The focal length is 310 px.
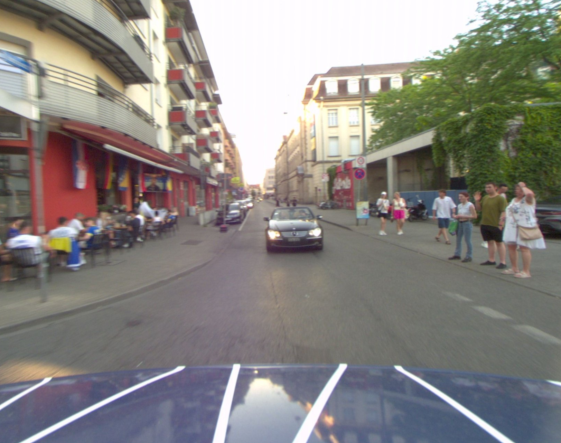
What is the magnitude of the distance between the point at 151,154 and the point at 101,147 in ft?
13.2

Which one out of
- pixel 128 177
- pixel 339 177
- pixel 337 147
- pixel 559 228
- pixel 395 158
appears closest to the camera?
pixel 559 228

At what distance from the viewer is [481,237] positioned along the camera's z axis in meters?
7.57

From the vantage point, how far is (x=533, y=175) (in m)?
14.4

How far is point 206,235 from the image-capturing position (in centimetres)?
1503

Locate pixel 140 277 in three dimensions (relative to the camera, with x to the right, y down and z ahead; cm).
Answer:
(-320, 128, 677)

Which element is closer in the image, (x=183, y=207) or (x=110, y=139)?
(x=110, y=139)

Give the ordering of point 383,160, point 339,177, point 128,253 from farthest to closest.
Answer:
point 339,177 > point 383,160 > point 128,253

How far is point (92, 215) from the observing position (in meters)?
10.5

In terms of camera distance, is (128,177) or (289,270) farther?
(128,177)

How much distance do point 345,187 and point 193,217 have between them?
18.1 metres

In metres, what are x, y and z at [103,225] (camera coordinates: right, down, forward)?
(-6.12, 0.14, 10.03)

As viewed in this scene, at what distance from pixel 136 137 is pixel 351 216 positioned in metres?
17.6

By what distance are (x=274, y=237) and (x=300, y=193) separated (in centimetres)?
5371

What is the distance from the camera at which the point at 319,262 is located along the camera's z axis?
863cm

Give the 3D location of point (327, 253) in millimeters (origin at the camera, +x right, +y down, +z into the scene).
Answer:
(1293, 960, 9817)

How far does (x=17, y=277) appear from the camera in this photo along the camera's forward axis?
233 inches

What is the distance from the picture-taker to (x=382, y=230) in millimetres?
13775

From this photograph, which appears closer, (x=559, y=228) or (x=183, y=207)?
(x=559, y=228)

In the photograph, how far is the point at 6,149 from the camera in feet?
24.8

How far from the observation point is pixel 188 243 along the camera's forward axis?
1264 centimetres

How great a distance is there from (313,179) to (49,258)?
2135 inches

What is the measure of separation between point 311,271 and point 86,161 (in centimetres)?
853
